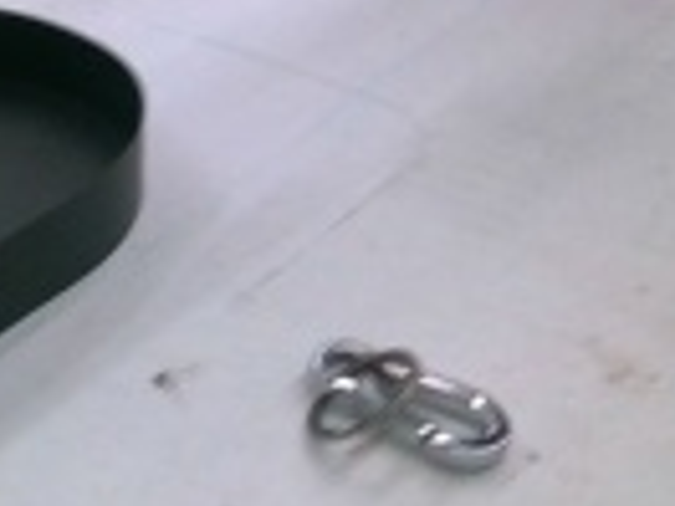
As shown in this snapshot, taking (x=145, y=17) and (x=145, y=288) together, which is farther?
(x=145, y=17)

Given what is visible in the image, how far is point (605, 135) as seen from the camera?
0.414 metres

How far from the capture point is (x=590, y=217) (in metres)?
0.371

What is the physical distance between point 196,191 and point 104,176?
0.177 feet

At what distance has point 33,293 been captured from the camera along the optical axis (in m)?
0.297

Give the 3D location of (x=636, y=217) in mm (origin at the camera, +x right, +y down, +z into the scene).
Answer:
(88, -12, 374)

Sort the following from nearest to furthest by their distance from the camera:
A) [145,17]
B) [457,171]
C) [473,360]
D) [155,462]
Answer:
[155,462] < [473,360] < [457,171] < [145,17]

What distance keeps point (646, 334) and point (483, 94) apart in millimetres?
132

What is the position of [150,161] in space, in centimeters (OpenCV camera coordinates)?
(-6.2, -3.0, 37.0)

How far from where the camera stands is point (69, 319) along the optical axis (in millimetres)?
302

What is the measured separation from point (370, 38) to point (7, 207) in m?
0.185

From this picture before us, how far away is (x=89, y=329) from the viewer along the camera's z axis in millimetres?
299

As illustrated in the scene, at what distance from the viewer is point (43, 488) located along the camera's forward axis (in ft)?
0.833

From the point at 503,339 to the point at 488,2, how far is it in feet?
0.738

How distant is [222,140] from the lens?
387 mm

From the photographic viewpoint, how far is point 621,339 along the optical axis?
0.324 m

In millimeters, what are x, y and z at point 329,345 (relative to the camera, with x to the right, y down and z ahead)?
(-4, 23, 293)

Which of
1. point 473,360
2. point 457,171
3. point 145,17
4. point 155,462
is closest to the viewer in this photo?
point 155,462

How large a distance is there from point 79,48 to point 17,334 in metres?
0.125

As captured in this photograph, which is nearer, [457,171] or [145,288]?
[145,288]

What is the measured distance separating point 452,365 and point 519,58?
0.188 metres

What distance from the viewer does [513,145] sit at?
401 mm
